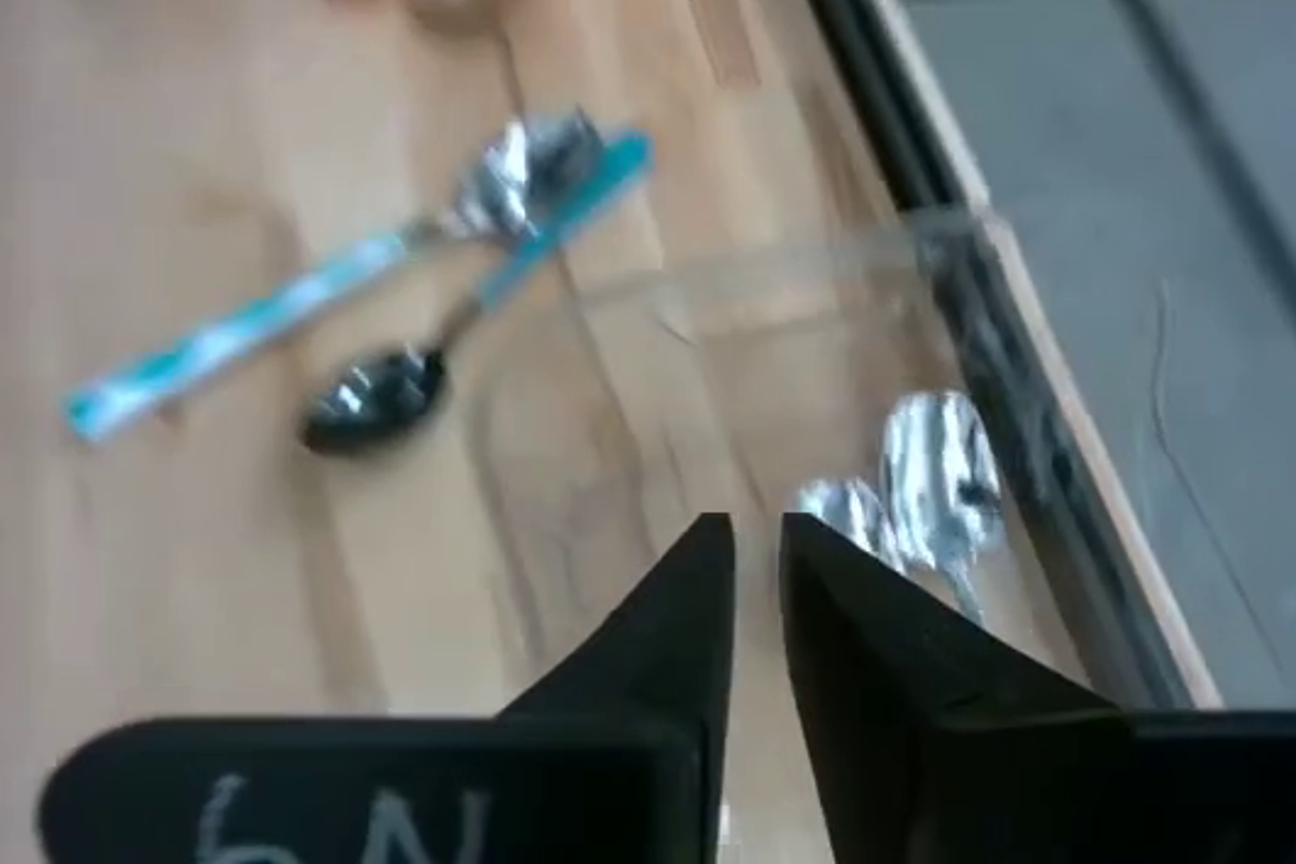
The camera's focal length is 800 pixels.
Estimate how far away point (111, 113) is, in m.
0.308
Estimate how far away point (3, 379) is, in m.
0.267
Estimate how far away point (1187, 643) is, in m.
0.255
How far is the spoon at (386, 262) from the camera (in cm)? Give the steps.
Actual span ≈ 20.1 cm
Edge pixels: (96, 440), (596, 135)
Apparent span = √((596 − 96)² + (440 − 135)²) = 586 px
Depth = focal length × actual span / apparent span = 800 × 20.1 / 586 = 27.4 cm
